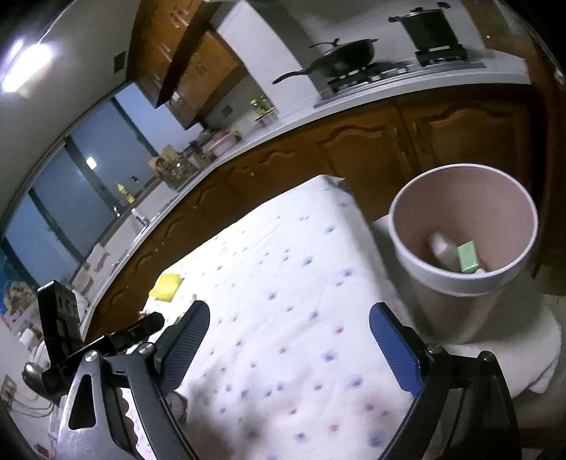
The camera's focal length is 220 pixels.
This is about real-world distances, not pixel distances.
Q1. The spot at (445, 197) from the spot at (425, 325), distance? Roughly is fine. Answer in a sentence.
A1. A string stretched from the spot at (445, 197) to the spot at (425, 325) would measure 20 cm.

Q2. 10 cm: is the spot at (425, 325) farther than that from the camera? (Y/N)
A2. Y.

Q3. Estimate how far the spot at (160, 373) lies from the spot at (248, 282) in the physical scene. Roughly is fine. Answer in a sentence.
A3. From the spot at (248, 282) to the spot at (160, 373) it is 31 cm.

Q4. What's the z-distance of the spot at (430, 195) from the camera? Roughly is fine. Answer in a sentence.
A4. Along the camera's viewing axis, the spot at (430, 195) is 28 cm out.

